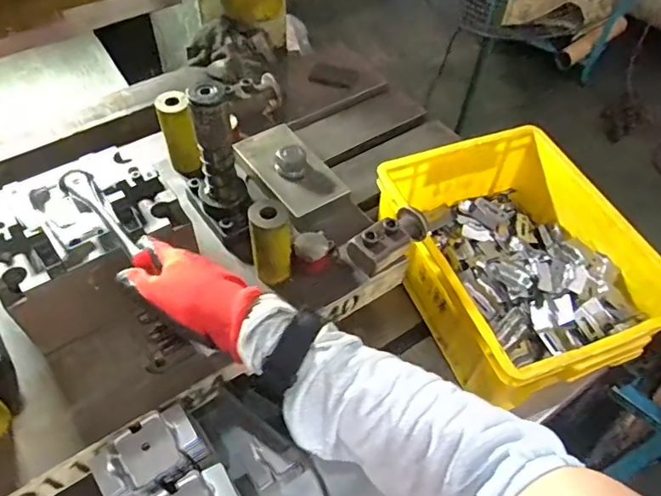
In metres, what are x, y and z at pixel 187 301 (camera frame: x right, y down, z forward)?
(-0.106, 0.040, 0.391)

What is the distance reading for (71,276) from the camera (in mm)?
482

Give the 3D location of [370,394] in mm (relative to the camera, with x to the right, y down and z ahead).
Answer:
(27, 99, 353)

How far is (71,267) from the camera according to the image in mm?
481

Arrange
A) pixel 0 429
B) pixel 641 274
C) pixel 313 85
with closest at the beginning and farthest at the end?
pixel 0 429 → pixel 641 274 → pixel 313 85

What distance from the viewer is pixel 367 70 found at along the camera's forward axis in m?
1.129

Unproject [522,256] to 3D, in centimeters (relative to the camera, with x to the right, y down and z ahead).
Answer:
(24.5, 1.1, 67.4)

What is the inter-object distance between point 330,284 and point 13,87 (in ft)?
3.026

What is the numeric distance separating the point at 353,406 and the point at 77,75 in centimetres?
110.3

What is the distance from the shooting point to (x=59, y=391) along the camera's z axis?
0.509 metres

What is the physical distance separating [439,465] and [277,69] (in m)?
0.831

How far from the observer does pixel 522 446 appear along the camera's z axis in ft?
1.070

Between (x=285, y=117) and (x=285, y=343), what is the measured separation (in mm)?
745

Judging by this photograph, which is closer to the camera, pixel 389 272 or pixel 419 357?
pixel 389 272

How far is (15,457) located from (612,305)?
66.5 centimetres

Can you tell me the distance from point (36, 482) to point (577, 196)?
71.7 centimetres

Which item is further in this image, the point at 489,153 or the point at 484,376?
the point at 489,153

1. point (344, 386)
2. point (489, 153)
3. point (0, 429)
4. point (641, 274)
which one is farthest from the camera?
point (489, 153)

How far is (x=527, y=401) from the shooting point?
0.653m

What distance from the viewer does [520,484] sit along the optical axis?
1.017 feet

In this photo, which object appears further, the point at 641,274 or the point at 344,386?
the point at 641,274

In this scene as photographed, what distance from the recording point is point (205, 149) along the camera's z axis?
56.1 centimetres

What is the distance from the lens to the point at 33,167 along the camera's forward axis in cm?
82.7
